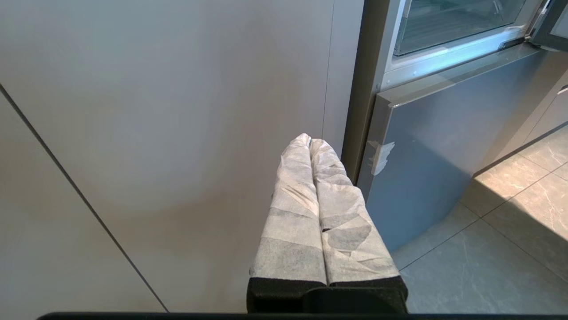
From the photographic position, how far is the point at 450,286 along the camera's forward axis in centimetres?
112.2

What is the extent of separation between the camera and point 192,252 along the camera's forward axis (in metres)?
0.615

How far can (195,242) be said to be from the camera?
60.2cm

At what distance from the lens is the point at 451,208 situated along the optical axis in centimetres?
124.3

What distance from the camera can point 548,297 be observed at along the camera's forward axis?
1088 millimetres

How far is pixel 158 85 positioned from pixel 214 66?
0.081 metres

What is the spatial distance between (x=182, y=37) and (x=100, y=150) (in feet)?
0.601

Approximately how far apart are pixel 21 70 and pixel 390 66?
0.598 meters

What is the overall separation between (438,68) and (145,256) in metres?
0.774

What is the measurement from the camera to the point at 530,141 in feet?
5.134

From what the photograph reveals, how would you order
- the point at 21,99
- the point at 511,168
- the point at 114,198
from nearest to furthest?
the point at 21,99 → the point at 114,198 → the point at 511,168

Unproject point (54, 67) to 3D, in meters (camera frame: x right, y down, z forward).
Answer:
(-0.243, -0.102, 0.303)

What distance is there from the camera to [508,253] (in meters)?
1.216

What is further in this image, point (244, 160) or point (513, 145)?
point (513, 145)

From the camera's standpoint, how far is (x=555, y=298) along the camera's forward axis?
3.560 feet

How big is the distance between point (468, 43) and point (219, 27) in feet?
2.140

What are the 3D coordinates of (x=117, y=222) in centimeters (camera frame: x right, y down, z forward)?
(-26.5, 9.3, 45.6)

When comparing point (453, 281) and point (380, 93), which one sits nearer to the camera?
point (380, 93)

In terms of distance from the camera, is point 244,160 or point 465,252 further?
point 465,252

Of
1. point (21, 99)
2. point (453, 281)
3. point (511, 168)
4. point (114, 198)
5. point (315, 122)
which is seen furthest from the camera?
point (511, 168)

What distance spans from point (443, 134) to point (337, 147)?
1.006ft

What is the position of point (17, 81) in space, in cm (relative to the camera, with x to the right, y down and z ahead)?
(-27.0, -8.3, 28.9)

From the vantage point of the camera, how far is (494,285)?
1121mm
